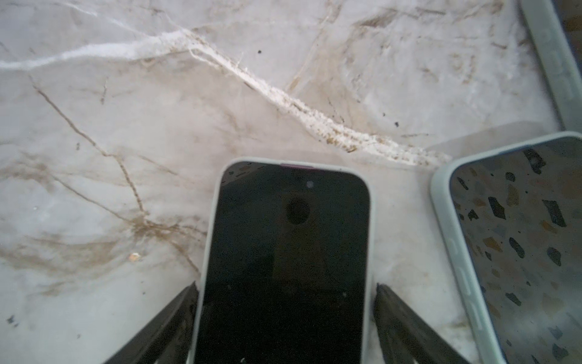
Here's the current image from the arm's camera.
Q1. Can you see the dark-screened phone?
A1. yes

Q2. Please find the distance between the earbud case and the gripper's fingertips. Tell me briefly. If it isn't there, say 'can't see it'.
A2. can't see it

